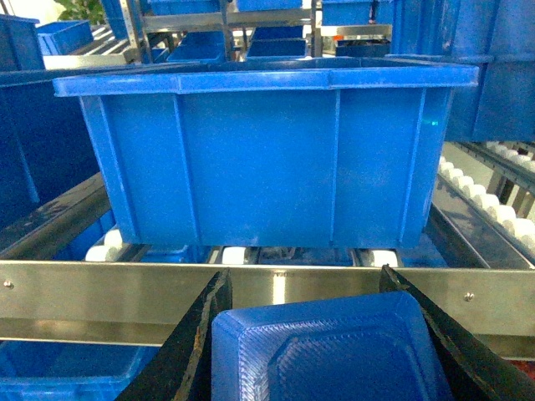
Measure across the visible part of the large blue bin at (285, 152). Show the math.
Actual size ≈ 30.8 cm
Opposite edges: (96, 152), (439, 152)
Size in pixels = 439 - 96 = 343 px
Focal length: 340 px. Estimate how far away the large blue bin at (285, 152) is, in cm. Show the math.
Depth = focal length · actual size / size in pixels = 340 · 30.8 / 343 = 30.5 cm
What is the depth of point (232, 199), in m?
0.321
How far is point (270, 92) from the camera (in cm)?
27.1
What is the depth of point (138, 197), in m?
0.330
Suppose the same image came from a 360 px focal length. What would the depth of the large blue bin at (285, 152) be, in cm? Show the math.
Depth = focal length · actual size / size in pixels = 360 · 30.8 / 343 = 32.3 cm
